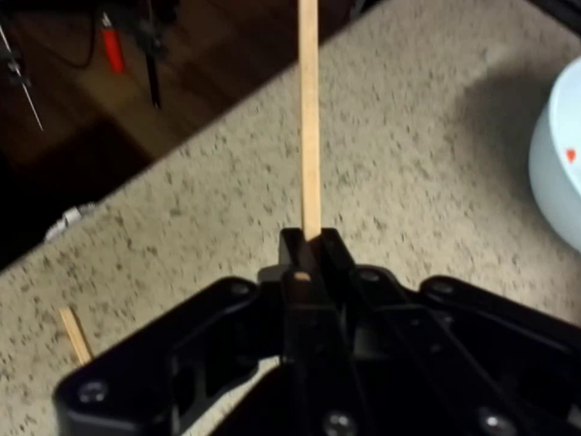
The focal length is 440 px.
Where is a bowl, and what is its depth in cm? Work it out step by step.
Pixel: (560, 193)
Endpoints: (573, 60), (573, 247)
Span in pixels = 247 − 60 = 187 px
Real span ≈ 13.6 cm
Depth = focal length × real span ÷ span in pixels = 440 × 13.6 ÷ 187 = 32.0 cm
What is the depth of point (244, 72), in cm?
150.5
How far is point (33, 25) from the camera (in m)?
1.48
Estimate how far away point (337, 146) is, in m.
0.37
